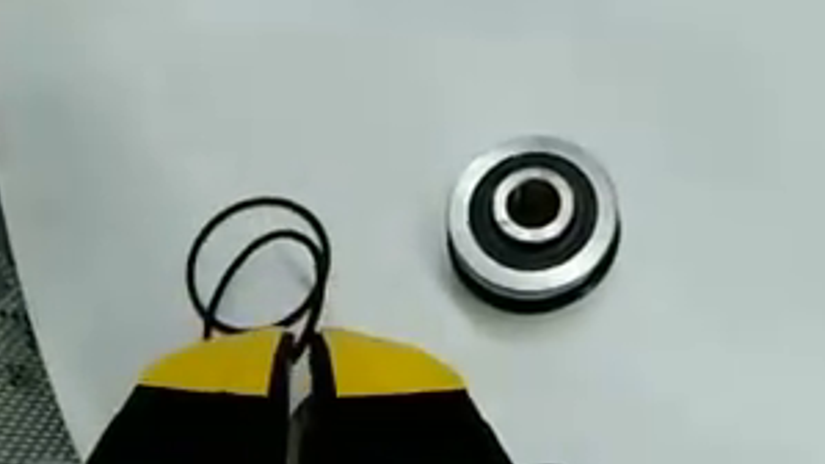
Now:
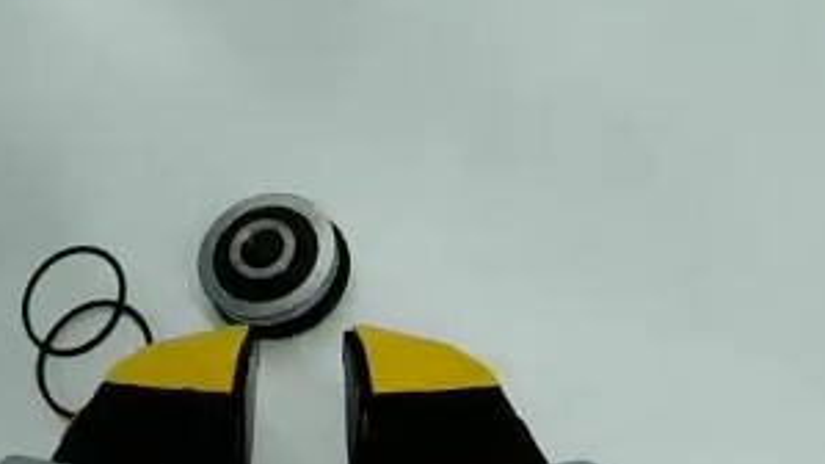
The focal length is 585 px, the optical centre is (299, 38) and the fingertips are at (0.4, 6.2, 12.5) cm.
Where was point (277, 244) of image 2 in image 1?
[551, 198]
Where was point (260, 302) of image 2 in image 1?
[505, 264]
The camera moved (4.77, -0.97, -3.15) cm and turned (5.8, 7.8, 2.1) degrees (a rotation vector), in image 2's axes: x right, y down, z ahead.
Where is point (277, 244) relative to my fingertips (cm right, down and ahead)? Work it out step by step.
Same point in image 1: (551, 198)
Lens distortion: too large to triangulate
Depth ~ 16.2 cm
Right of the camera ~ -0.7 cm
Down from the camera ~ 6.0 cm
From the fingertips = (right, down, depth) - fingertips = (-0.7, 6.0, 16.2) - (0.4, 6.2, 12.5) = (-1.1, -0.2, 3.7) cm
If I closed now, would that point be between the fingertips? no
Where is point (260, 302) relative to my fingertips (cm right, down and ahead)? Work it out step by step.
Same point in image 1: (505, 264)
Lens distortion: too large to triangulate
Depth ~ 14.9 cm
Right of the camera ~ -1.1 cm
Down from the camera ~ 7.2 cm
From the fingertips = (right, down, depth) - fingertips = (-1.1, 7.2, 14.9) - (0.4, 6.2, 12.5) = (-1.5, 1.0, 2.4) cm
If I closed now, would that point be between the fingertips? no
